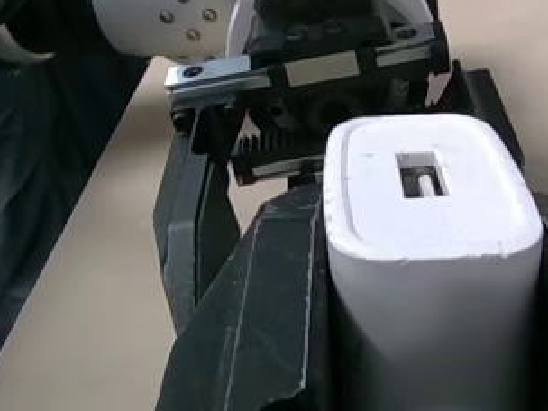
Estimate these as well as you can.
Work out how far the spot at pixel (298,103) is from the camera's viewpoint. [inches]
7.2
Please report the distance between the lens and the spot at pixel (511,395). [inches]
2.9
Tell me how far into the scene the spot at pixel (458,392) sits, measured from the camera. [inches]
2.9
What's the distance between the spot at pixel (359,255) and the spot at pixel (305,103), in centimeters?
11.9
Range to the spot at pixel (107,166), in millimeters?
327
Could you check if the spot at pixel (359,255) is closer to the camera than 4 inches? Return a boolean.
true
